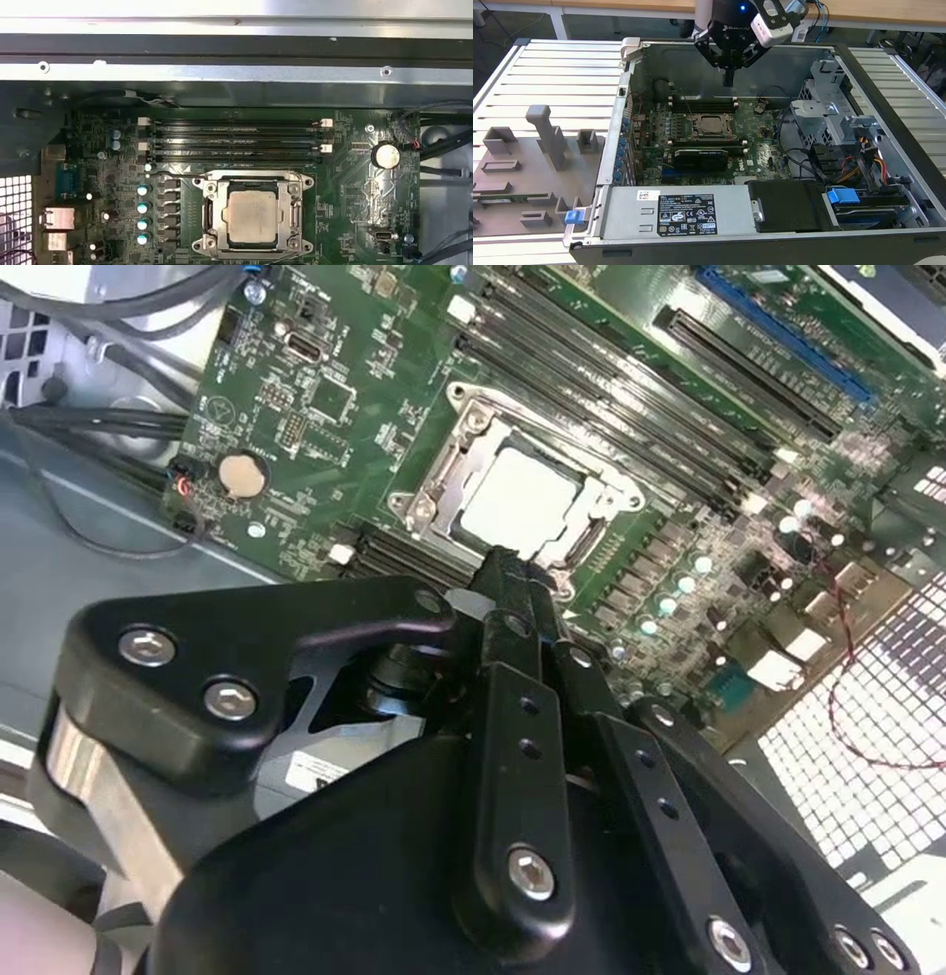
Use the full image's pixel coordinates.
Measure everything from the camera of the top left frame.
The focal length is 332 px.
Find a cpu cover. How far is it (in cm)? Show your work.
Location: (295, 216)
Opposite edges: (203, 214), (303, 215)
Size in pixels = sqrt((303 - 203)^2 + (215 - 214)^2) = 100 px
Physical size: about 8.4 cm
Distance = focal length * physical size / size in pixels = 332 * 8.4 / 100 = 27.9 cm
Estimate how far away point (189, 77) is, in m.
0.132
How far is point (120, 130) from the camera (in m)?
0.280
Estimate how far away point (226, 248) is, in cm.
27.4
